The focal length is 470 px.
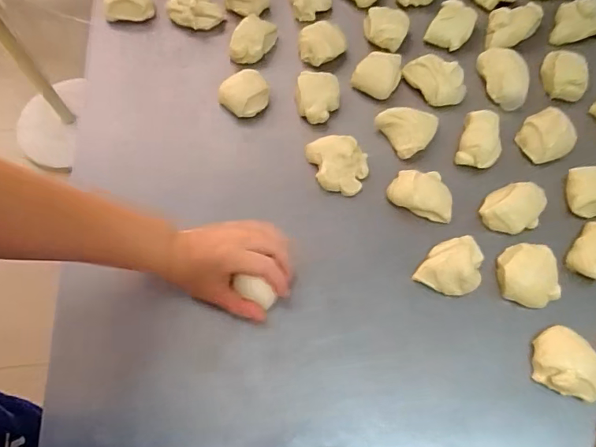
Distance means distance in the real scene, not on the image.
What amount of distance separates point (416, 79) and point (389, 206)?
176 millimetres

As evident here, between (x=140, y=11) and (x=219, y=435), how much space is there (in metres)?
0.582

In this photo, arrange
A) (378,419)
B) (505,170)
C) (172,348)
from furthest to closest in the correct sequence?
(505,170)
(172,348)
(378,419)

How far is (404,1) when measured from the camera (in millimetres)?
674

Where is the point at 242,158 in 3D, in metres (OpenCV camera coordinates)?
(-0.070, -0.081, 0.595)

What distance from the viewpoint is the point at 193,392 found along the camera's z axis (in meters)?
0.470

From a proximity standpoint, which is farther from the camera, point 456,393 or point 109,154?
point 109,154

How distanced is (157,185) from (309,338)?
26.6 centimetres

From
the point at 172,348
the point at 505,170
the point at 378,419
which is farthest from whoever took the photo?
the point at 505,170

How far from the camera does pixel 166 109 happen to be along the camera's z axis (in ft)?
2.076

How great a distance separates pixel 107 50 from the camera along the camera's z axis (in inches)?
26.54

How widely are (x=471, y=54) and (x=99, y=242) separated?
1.765 ft

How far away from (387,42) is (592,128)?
28.0cm

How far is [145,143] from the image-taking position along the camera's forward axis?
0.606 meters

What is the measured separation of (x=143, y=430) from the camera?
18.09 inches

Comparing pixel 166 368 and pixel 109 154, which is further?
pixel 109 154

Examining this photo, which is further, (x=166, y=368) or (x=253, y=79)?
(x=253, y=79)

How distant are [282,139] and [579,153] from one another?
364 millimetres

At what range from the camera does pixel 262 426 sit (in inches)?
17.72

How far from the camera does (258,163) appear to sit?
590mm

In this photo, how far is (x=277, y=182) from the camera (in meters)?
0.578

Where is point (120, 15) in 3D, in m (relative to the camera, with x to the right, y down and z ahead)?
(-0.255, -0.297, 0.684)

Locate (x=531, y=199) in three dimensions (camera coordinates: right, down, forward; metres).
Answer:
(0.255, -0.025, 0.514)
